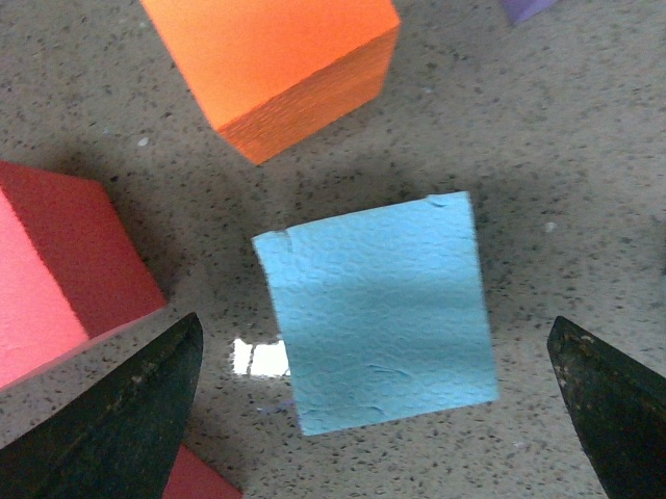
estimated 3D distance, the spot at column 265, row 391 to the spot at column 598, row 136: 174 mm
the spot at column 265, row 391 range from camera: 172 mm
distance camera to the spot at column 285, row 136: 151 mm
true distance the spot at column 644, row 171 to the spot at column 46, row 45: 250 mm
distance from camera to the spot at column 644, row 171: 172 mm
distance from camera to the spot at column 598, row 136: 171 mm
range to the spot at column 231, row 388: 172 mm
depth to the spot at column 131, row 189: 167 mm
